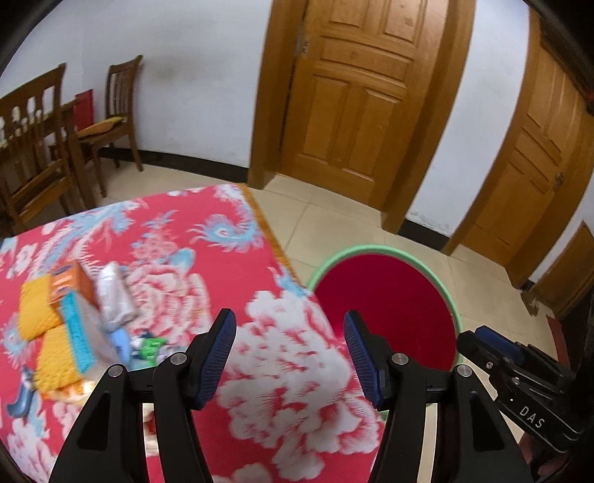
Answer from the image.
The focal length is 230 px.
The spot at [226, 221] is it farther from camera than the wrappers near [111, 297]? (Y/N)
Y
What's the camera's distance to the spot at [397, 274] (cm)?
35.5 cm, roughly.
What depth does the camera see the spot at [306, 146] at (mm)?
Somewhere near 1384 mm.
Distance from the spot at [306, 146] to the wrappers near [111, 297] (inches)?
About 57.3 in.
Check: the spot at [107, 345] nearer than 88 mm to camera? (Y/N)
N
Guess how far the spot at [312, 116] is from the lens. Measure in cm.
The camera is 123.9 cm from the spot at [312, 116].
